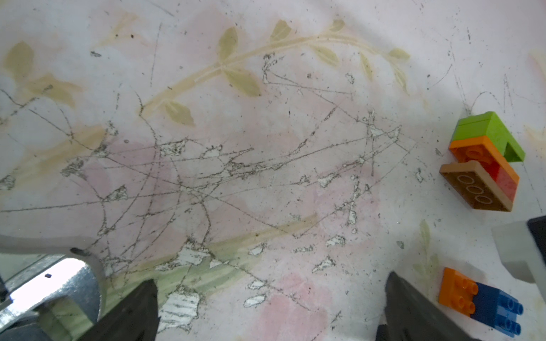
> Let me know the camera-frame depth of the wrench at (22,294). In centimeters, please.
Approx. 10.9 cm.
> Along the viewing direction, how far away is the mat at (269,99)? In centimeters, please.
Approx. 17.5 cm.
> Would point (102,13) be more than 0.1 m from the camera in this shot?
Yes.
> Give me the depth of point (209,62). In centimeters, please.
Approx. 15.9 cm.
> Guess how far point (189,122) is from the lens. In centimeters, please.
Approx. 15.3 cm.
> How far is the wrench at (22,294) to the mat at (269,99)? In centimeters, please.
Approx. 16.3 cm.
